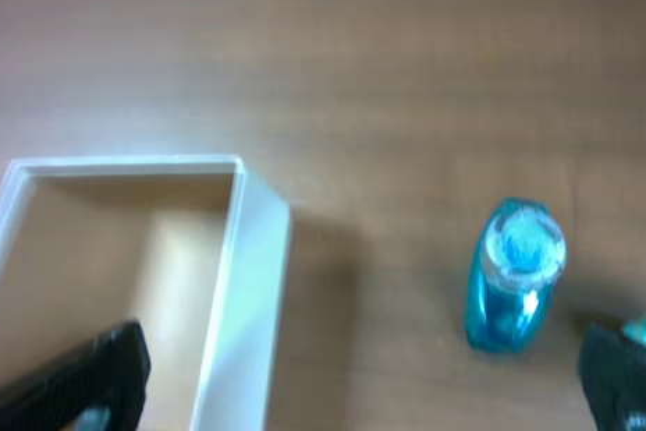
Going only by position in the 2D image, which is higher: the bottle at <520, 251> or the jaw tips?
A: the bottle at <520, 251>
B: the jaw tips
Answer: A
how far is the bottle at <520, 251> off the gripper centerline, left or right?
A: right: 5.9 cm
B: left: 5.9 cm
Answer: A
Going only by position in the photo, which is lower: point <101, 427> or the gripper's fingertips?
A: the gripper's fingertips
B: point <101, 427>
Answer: B
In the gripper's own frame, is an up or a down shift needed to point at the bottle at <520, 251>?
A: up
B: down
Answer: B
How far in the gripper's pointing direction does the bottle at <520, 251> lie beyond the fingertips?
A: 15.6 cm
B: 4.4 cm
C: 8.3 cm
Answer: C
